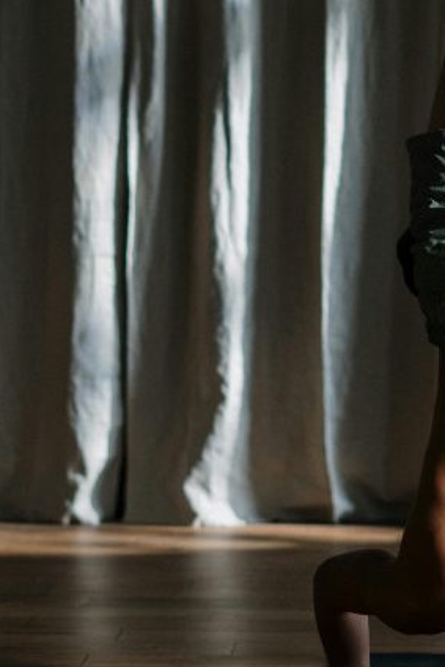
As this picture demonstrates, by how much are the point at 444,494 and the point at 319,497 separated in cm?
189

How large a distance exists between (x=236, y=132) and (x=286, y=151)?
16 cm

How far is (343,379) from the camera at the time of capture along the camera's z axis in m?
4.11

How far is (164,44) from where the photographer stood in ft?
13.3

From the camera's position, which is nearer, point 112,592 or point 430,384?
point 112,592

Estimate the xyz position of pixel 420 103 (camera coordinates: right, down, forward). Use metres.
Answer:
(0.51, -0.59, 4.05)

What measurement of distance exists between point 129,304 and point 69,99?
55 cm

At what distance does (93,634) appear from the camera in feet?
10.4

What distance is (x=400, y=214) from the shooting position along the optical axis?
4067mm

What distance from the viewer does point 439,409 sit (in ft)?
7.61

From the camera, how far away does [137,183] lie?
13.3ft

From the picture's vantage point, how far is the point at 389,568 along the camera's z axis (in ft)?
7.63

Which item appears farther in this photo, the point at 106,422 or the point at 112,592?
the point at 106,422

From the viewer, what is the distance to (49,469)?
4.19 m

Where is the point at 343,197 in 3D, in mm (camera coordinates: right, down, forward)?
(308, -346, 4060)

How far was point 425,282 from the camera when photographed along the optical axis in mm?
2258

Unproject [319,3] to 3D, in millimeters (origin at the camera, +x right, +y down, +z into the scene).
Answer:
(248, -838, 4019)

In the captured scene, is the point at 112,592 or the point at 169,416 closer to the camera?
the point at 112,592

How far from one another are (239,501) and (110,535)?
1.15 feet

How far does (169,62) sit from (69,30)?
0.89 ft

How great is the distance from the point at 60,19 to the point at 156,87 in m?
0.32
